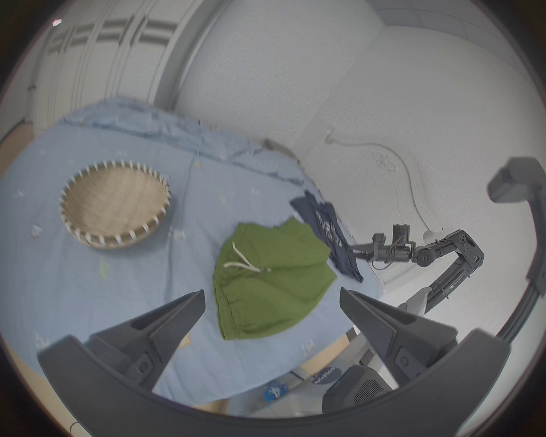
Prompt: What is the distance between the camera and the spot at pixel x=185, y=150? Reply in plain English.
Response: Somewhere near 616 millimetres.

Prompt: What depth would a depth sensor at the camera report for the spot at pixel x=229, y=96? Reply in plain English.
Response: Depth: 1252 millimetres.

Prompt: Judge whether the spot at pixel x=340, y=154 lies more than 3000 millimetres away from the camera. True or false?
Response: False.

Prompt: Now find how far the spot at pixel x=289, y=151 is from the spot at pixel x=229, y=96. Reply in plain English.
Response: 964 millimetres

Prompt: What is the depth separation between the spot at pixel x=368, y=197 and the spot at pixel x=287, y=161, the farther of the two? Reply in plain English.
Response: Something like 155 millimetres.

